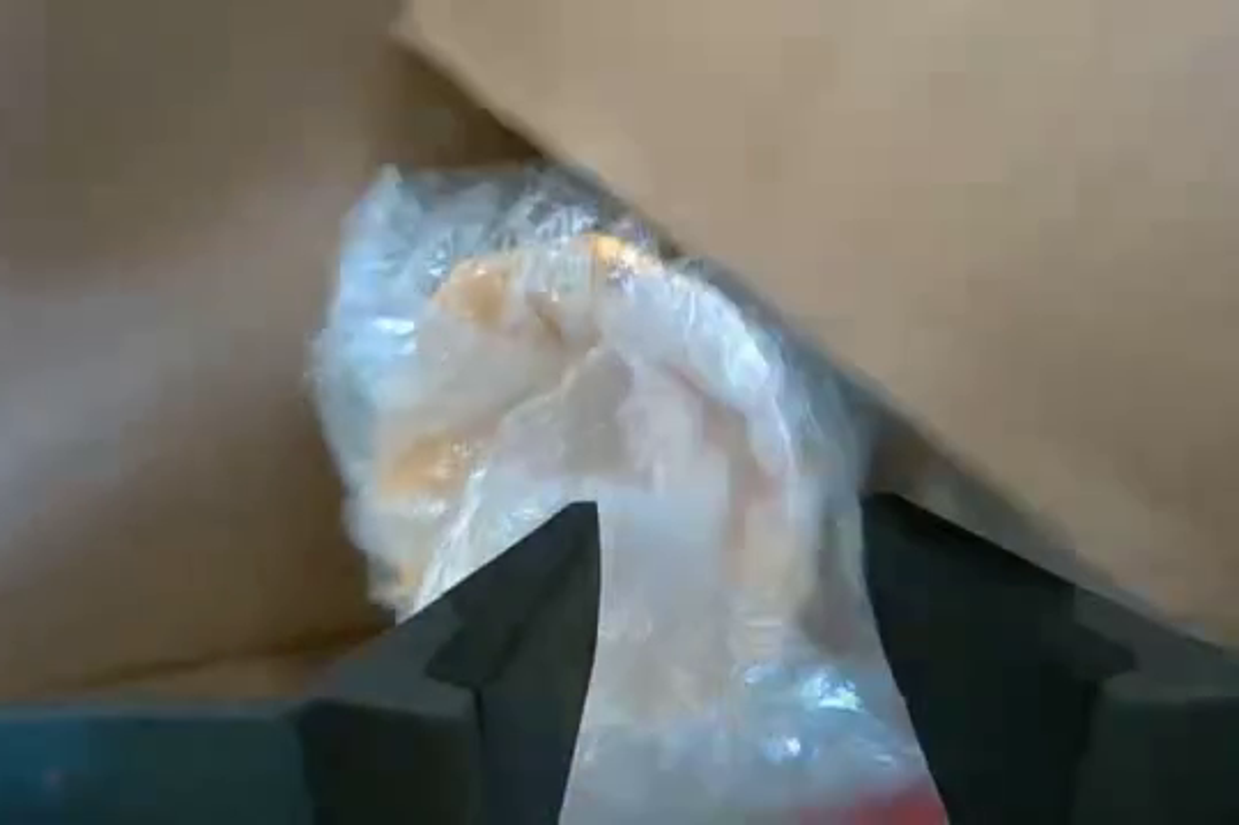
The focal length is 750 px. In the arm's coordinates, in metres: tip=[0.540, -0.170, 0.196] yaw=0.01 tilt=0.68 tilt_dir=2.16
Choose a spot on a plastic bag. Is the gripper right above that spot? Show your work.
Plastic bag: pixel (545, 375)
Going straight down, the gripper lands at: (748, 541)
Error right in the image ~ -0.031 m
Error up in the image ~ 0.026 m
Image right, in the arm's axes = (cos(yaw), sin(yaw)) = (cos(0.01), sin(0.01)) = (1.000, 0.010)
Image up, in the arm's axes = (-sin(yaw), cos(yaw)) = (-0.010, 1.000)
Move = error right * image right + error up * image up = -0.031 * (1.000, 0.010) + 0.026 * (-0.010, 1.000) = (-0.031, 0.026) m
Target = tip + move = (0.540, -0.170) + (-0.031, 0.026) = (0.509, -0.144) m
Length of the move = sqrt((-0.031)**2 + 0.026**2) = 0.040 m
Lined up (within 0.02 m)? 0.040 >= 0.02, so no
